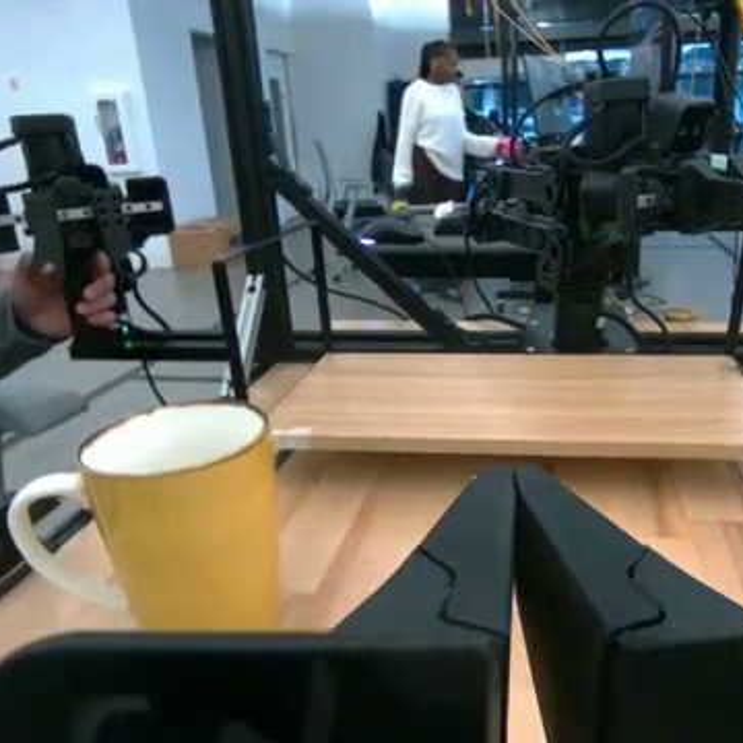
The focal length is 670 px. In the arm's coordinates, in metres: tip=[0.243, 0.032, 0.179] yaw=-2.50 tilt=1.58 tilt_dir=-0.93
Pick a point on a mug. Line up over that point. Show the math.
Mug: at (174, 483)
Going straight down, the gripper lands: below the picture
Offset right in the picture ≈ -0.143 m
Offset up in the picture ≈ 0.176 m
Picture right, in the arm's axes = (cos(yaw), sin(yaw)) = (cos(-2.50), sin(-2.50)) = (-0.801, -0.598)
Picture up, in the arm's axes = (-sin(yaw), cos(yaw)) = (0.598, -0.801)
Move = offset right * picture right + offset up * picture up = -0.143 * (-0.801, -0.598) + 0.176 * (0.598, -0.801) = (0.220, -0.055) m
Target = tip + move = (0.243, 0.032) + (0.220, -0.055) = (0.463, -0.023) m
Length of the move = sqrt(0.220^2 + (-0.055)^2) = 0.227 m
Already lined up (within 0.02 m)? 0.227 >= 0.02, so no
